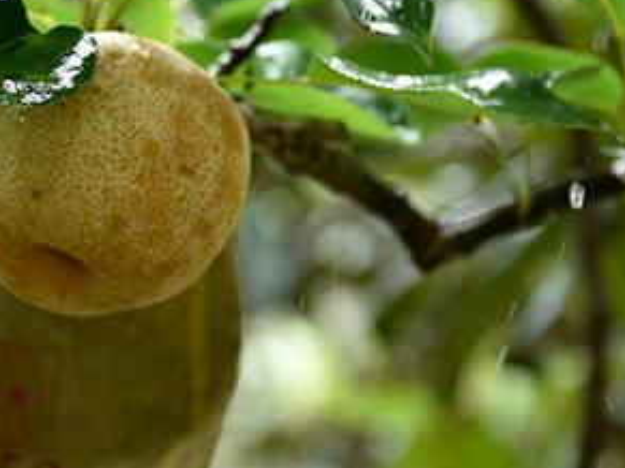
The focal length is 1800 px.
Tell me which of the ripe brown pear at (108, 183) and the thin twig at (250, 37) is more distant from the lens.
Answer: The thin twig.
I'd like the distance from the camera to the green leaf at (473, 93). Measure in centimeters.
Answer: 55 cm.
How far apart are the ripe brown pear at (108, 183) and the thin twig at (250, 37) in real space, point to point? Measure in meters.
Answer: 0.14 m.
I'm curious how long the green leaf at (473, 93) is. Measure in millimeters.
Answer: 87 mm.
